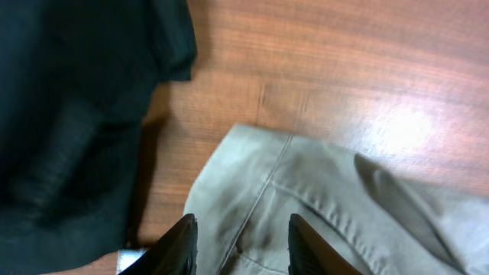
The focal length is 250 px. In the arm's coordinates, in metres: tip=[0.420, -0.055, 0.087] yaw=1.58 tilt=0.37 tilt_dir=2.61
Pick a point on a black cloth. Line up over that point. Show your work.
Black cloth: pixel (90, 50)
Going straight down, the gripper lands at: (218, 163)
Offset right in the image: about -0.060 m
Offset up in the image: about 0.069 m
Image right, in the arm's axes = (cos(yaw), sin(yaw)) = (cos(1.58), sin(1.58)) = (-0.009, 1.000)
Image up, in the arm's axes = (-sin(yaw), cos(yaw)) = (-1.000, -0.009)
Move = offset right * image right + offset up * image up = -0.060 * (-0.009, 1.000) + 0.069 * (-1.000, -0.009) = (-0.068, -0.061) m
New position = tip + move = (0.420, -0.055) + (-0.068, -0.061) = (0.352, -0.116) m
Length of the move = sqrt((-0.068)^2 + (-0.061)^2) = 0.091 m
Lined up to begin with (within 0.02 m)? 0.091 >= 0.02, so no
